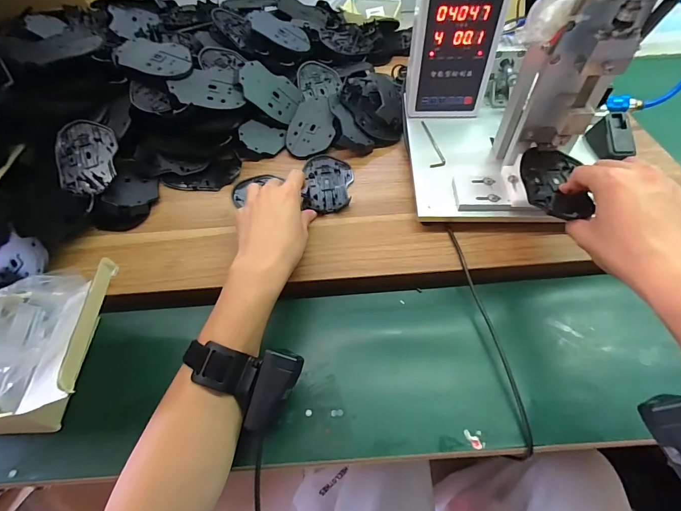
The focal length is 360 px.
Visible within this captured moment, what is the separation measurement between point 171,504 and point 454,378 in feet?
0.908

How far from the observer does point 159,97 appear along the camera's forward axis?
0.521 metres

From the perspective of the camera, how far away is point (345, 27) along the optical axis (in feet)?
2.356

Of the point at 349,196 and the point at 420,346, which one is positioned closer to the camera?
the point at 420,346

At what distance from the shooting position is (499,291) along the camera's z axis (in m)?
0.453

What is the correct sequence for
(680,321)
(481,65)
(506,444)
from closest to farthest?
(680,321)
(506,444)
(481,65)

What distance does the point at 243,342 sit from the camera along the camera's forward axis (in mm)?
323

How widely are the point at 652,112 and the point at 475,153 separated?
3.263 ft

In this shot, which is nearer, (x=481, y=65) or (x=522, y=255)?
(x=522, y=255)

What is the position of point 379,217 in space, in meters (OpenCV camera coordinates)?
(0.052, -0.050, 0.473)

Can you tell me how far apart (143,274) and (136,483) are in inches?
8.73

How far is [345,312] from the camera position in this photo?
1.387 feet

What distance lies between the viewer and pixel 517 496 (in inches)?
19.47

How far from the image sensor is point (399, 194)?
495mm

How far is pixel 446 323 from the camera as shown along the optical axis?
1.347ft

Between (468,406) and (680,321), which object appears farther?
(468,406)

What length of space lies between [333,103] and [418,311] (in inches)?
13.48

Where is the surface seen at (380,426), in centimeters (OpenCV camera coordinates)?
(4.0, 16.8, 35.4)

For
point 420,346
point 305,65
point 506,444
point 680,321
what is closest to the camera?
point 680,321

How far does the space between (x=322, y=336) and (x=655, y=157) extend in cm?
54.2

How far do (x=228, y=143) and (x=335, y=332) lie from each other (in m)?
0.323

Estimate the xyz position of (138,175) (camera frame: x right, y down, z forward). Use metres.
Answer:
(-0.290, -0.115, 0.513)

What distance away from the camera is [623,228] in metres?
0.287
